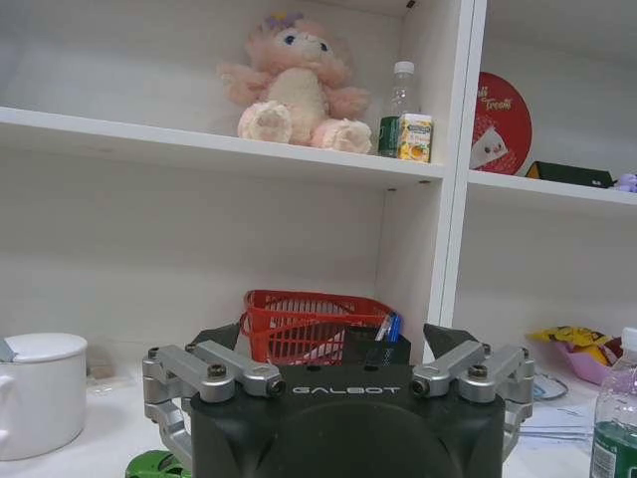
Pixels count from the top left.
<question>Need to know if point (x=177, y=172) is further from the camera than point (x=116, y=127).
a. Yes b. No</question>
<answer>a.</answer>
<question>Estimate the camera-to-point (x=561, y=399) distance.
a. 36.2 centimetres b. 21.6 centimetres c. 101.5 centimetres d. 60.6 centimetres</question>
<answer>d.</answer>
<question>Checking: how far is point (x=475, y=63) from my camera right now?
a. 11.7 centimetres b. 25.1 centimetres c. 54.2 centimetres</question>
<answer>c.</answer>
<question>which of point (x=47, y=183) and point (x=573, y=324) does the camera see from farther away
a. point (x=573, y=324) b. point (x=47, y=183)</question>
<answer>a.</answer>
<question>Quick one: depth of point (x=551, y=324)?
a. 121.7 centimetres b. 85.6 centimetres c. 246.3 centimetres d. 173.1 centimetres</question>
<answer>b.</answer>
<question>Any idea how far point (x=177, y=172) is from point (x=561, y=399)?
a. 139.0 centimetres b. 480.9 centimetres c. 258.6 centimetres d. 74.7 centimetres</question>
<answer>d.</answer>
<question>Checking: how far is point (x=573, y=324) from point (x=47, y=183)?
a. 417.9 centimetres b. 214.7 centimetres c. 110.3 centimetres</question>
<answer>c.</answer>
